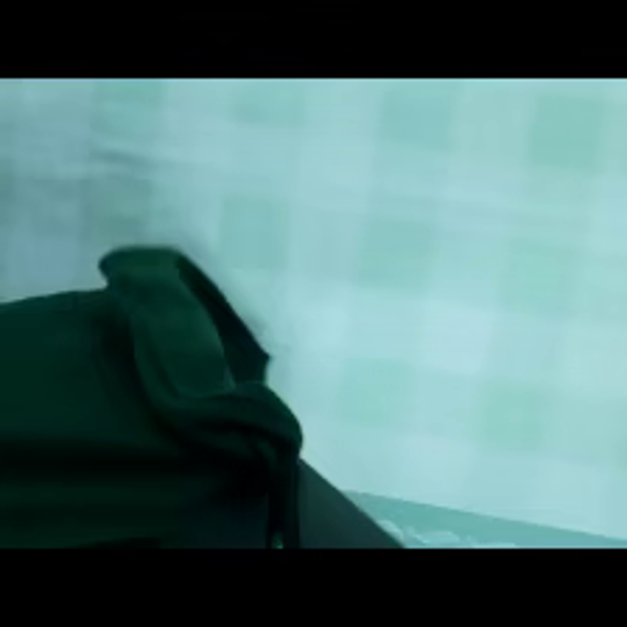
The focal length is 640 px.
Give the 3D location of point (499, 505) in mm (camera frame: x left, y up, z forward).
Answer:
(-134, -93, 379)

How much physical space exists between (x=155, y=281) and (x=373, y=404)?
145 mm

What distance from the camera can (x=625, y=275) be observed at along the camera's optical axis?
0.359m

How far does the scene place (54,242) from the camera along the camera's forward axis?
37.0 cm

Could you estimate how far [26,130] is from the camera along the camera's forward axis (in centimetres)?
36.1

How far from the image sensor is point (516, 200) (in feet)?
1.174

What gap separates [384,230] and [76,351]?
7.30 inches

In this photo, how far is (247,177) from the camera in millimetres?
361

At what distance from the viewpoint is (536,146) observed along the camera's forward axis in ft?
1.158

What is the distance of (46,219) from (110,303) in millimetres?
62

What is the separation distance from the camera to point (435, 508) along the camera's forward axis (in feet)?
1.250

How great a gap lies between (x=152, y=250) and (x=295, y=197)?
0.285ft

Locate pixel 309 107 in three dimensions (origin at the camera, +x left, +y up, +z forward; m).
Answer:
(-0.021, 0.133, 0.355)

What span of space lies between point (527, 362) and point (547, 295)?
3.9 cm

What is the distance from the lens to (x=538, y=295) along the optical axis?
363mm

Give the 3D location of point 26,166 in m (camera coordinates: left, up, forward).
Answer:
(0.139, 0.103, 0.365)

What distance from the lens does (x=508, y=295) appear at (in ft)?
1.197

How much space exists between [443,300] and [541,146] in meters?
0.098
